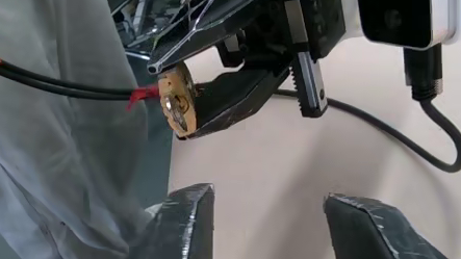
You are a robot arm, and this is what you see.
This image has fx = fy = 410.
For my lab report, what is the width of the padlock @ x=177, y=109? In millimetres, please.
12 millimetres

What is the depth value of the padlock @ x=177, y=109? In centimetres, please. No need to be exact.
15 centimetres

